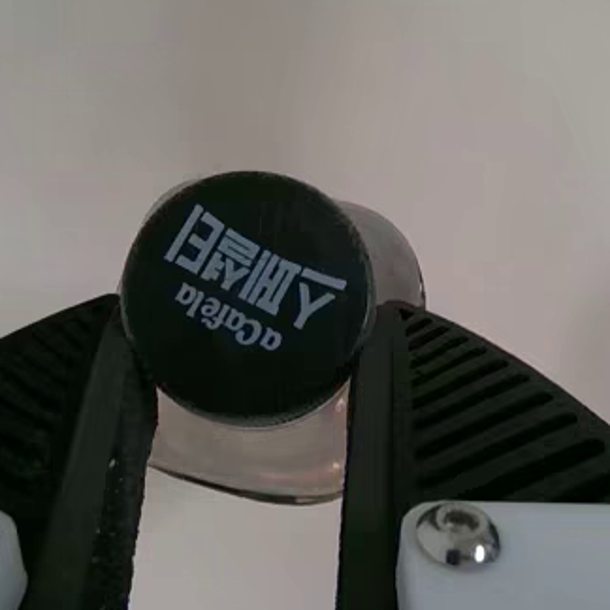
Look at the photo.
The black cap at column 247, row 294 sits 10.9 centimetres from the camera.
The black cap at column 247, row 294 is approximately 3.7 centimetres in width.
